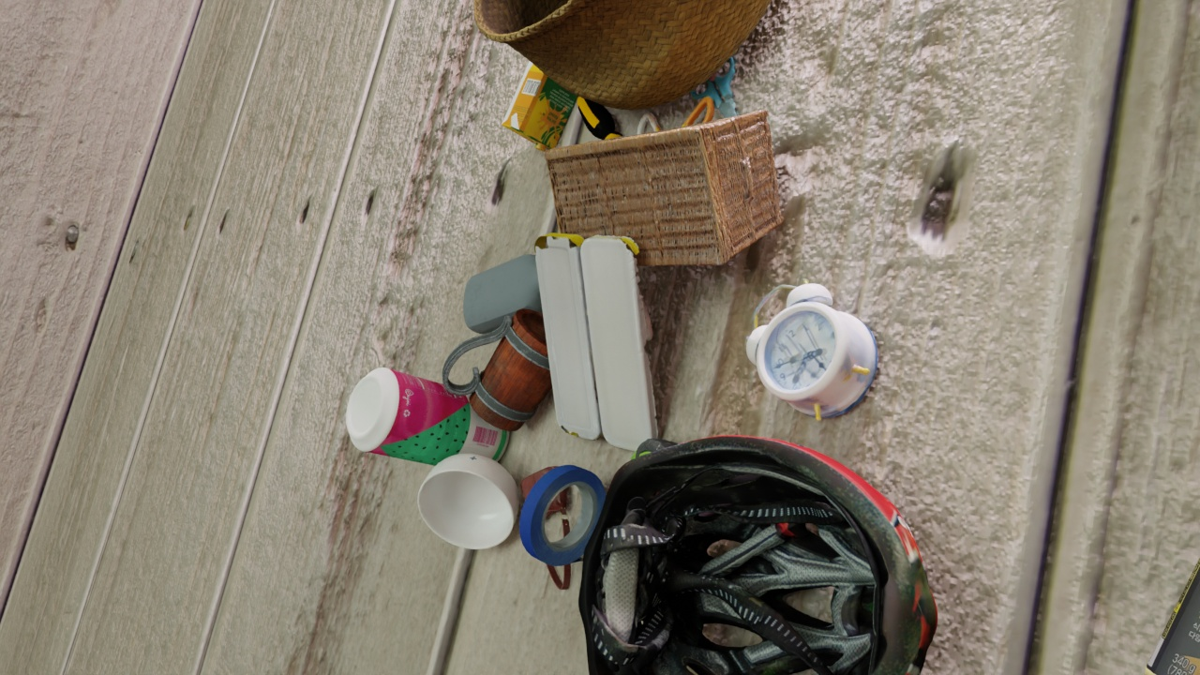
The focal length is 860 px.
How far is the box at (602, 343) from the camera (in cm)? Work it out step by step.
Edges: (592, 236), (616, 447)
Physical size ≈ 20.1 cm
Size in pixels = sqrt((616 - 592)^2 + (447 - 236)^2) = 212 px
Depth = focal length * physical size / size in pixels = 860 * 20.1 / 212 = 81.5 cm
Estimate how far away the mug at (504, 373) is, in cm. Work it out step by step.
Edges: (514, 312), (514, 431)
Physical size ≈ 12.6 cm
Size in pixels = 431 - 312 = 119 px
Depth = focal length * physical size / size in pixels = 860 * 12.6 / 119 = 91.1 cm
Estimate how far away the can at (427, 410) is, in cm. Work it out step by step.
Edges: (346, 404), (509, 437)
Physical size ≈ 18.0 cm
Size in pixels = sqrt((509 - 346)^2 + (437 - 404)^2) = 166 px
Depth = focal length * physical size / size in pixels = 860 * 18.0 / 166 = 93.3 cm
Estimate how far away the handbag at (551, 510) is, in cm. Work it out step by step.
Edges: (529, 475), (569, 587)
Physical size ≈ 11.9 cm
Size in pixels = sqrt((569 - 529)^2 + (587 - 475)^2) = 119 px
Depth = focal length * physical size / size in pixels = 860 * 11.9 / 119 = 86.0 cm
